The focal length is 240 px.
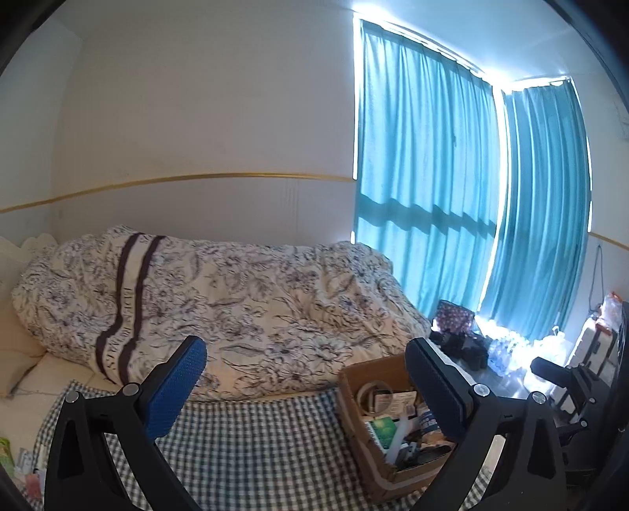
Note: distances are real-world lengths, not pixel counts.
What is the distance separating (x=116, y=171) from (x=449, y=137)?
2208 mm

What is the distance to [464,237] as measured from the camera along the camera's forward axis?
1.658m

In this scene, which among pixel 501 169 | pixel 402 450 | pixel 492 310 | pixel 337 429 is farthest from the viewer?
pixel 492 310

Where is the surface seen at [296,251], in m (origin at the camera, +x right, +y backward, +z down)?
(-0.034, -0.935, -0.070)

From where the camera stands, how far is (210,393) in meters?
0.505

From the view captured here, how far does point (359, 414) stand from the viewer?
350 millimetres

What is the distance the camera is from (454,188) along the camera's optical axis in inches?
58.89

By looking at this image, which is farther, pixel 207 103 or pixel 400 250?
pixel 400 250

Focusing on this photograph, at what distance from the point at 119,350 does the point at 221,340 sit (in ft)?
1.027

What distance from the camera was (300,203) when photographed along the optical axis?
4.150 feet

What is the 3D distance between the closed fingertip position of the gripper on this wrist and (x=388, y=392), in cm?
46.4

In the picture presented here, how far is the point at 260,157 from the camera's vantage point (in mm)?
1158

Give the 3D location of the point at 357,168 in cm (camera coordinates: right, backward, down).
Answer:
(30.7, -130.9, -58.9)

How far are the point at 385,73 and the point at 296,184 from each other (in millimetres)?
1023

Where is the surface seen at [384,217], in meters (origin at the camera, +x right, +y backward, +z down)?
(0.508, -1.474, -0.331)

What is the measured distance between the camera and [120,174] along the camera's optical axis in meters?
0.998

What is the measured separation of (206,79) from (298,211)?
3.165 ft

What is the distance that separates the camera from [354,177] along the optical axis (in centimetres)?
129.3

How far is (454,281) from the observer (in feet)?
5.965

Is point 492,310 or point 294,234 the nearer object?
point 294,234

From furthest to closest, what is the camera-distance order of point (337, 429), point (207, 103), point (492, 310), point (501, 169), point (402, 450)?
point (492, 310)
point (501, 169)
point (207, 103)
point (337, 429)
point (402, 450)

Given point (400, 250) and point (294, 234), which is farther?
point (400, 250)

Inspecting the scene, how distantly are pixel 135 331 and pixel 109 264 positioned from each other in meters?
0.280

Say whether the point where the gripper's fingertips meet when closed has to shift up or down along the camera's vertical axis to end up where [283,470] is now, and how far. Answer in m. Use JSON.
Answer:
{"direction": "down", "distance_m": 0.363}

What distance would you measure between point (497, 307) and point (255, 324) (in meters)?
2.270

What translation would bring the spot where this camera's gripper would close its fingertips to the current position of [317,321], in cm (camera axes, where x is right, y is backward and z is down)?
(3.9, -59.4, 12.2)

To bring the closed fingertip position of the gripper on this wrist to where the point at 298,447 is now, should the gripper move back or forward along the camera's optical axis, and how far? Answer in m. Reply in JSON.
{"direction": "forward", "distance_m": 0.285}
